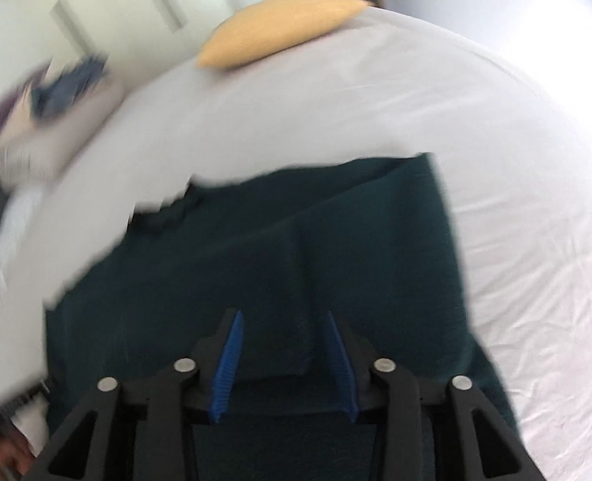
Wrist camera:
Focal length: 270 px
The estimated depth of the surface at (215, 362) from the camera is 3.0 in.
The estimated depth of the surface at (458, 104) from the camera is 9.3 in.
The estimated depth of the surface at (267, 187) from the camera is 9.4 in.
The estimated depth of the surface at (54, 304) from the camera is 10.7 in.
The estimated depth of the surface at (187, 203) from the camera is 10.9 in.
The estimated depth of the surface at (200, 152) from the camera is 13.8 in.
